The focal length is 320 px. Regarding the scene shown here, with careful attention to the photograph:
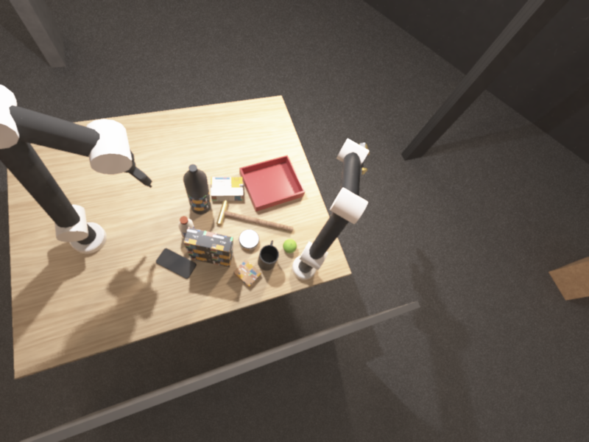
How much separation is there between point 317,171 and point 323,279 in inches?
44.19

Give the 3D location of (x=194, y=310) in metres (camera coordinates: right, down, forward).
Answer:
(-0.386, 0.346, 1.240)

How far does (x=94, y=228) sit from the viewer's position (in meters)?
1.26

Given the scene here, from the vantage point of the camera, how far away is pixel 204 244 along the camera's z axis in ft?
3.71

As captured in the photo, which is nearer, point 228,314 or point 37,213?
point 37,213

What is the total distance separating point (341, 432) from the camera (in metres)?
1.70

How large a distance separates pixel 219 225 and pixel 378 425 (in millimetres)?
1394

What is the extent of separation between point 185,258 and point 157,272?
12.0 centimetres

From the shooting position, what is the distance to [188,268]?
1.29 meters

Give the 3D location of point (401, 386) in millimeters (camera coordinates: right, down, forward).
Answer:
(617, 953, 1848)

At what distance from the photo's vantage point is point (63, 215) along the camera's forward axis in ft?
3.30

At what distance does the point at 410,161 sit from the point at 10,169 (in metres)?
2.38

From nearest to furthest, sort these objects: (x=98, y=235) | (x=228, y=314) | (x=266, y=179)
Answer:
(x=98, y=235)
(x=266, y=179)
(x=228, y=314)

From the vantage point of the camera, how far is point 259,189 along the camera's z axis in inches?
58.63

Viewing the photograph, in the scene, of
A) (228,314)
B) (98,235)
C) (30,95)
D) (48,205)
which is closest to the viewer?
(48,205)

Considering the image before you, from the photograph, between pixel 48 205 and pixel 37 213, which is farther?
pixel 37 213

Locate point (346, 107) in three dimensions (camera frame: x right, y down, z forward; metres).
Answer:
(0.423, -0.926, 2.609)

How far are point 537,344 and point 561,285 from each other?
1.610ft

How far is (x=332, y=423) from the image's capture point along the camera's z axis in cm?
171.2

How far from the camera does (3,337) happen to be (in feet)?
5.26

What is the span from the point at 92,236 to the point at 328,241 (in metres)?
0.90

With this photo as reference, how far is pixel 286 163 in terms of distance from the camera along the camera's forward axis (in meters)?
1.57

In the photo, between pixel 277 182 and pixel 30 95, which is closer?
pixel 277 182
